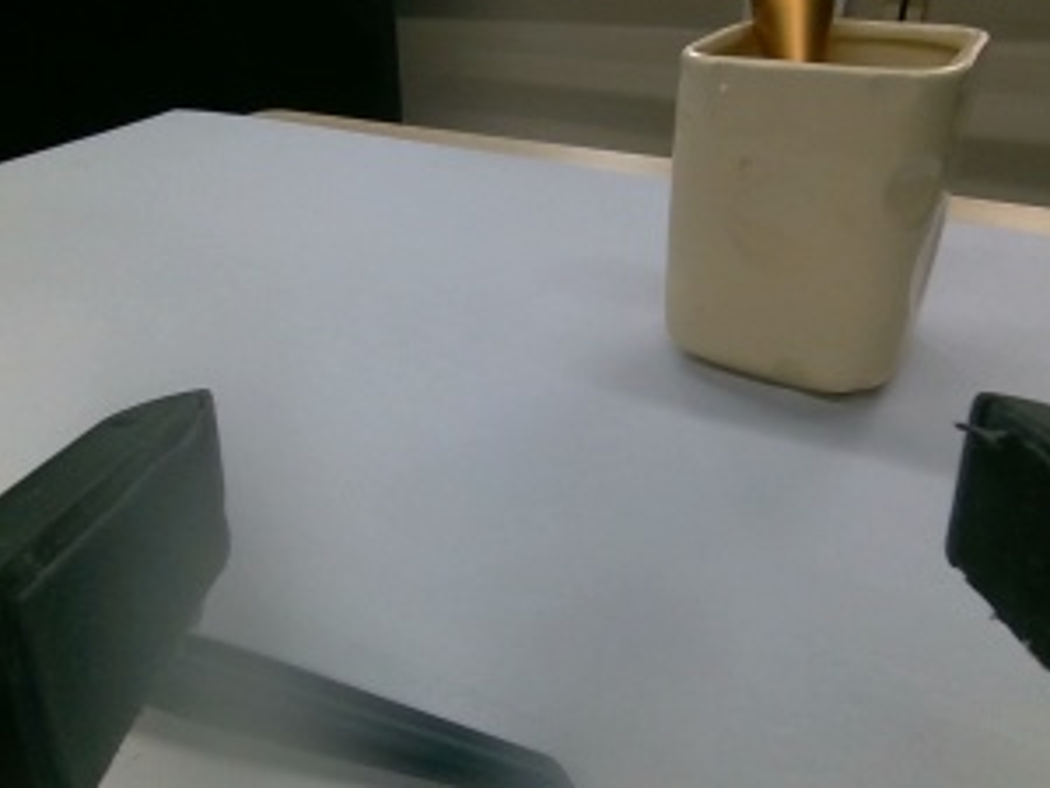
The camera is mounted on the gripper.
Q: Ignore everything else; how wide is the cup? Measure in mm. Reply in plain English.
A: Around 81 mm, I'd say.
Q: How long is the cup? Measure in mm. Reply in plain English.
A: It's about 131 mm long.
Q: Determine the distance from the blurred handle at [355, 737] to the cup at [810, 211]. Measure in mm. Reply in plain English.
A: Around 187 mm.
